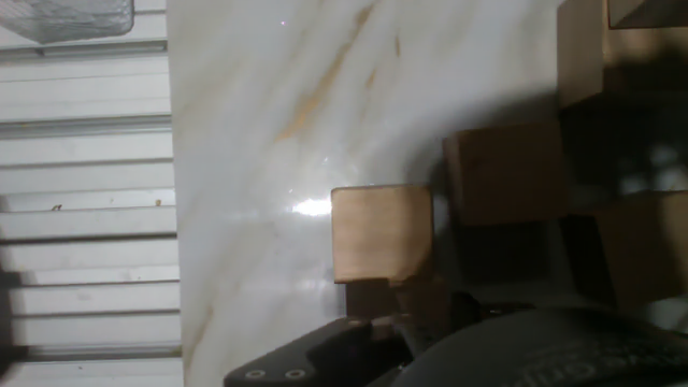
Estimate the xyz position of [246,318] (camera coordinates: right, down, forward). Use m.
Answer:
(-0.063, 0.074, 0.293)

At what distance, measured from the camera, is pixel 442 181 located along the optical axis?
0.949ft

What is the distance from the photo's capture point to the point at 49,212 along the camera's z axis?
0.300 meters

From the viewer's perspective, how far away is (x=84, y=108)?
0.298 metres

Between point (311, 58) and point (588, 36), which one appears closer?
point (588, 36)

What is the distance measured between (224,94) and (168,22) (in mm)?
55

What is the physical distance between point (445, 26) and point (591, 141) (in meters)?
0.109

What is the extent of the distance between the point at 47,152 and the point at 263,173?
134mm

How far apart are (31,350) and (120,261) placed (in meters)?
0.079

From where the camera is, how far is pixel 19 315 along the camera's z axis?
30.0cm

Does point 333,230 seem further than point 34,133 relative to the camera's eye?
No

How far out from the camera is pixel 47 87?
29.8 centimetres

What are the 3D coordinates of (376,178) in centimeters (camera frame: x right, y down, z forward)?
(1.5, -1.0, 29.0)

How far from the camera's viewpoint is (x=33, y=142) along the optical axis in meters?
0.299

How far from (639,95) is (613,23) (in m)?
0.039

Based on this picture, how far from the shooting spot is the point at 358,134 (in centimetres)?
29.0

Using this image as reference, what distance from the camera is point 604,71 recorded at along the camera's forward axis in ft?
0.749

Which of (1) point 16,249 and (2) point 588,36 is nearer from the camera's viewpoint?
(2) point 588,36

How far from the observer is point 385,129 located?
0.290 meters

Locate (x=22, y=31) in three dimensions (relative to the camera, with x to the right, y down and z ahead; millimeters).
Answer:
(-200, -100, 295)

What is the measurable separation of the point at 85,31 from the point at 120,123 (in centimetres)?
5.9
